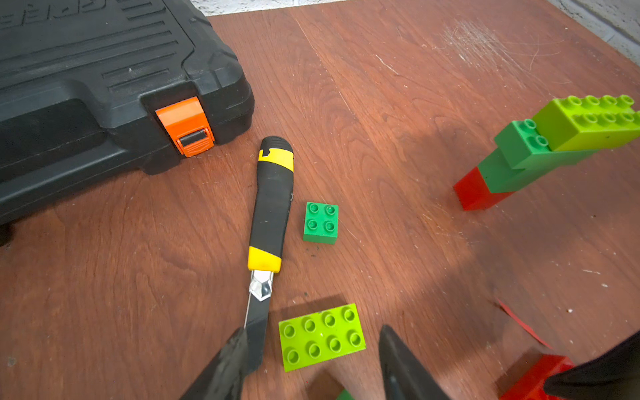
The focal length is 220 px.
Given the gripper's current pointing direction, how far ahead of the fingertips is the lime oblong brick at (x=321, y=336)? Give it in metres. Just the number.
0.047
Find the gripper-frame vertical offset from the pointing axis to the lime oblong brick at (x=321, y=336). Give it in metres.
down 0.071
